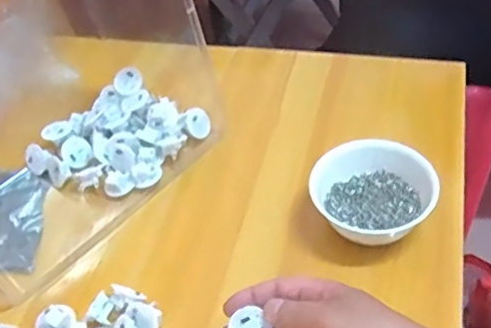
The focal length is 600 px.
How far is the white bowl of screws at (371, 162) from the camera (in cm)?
58.0
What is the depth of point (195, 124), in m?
0.661
